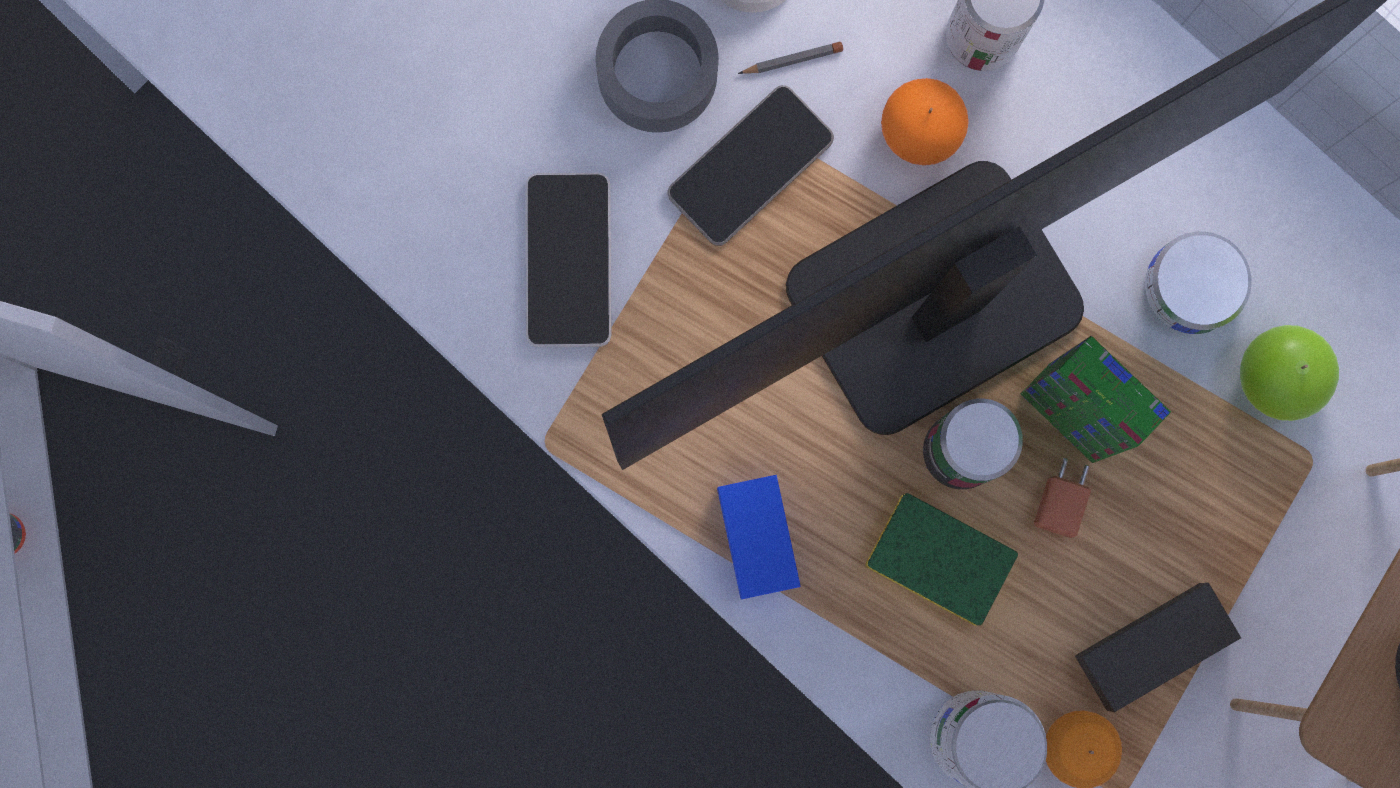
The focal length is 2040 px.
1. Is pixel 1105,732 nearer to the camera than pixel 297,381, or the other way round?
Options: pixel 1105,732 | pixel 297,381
pixel 1105,732
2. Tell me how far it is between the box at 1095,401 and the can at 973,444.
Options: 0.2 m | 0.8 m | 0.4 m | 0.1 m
0.1 m
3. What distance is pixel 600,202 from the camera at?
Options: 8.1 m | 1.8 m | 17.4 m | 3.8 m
1.8 m
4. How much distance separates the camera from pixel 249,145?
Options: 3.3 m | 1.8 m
1.8 m
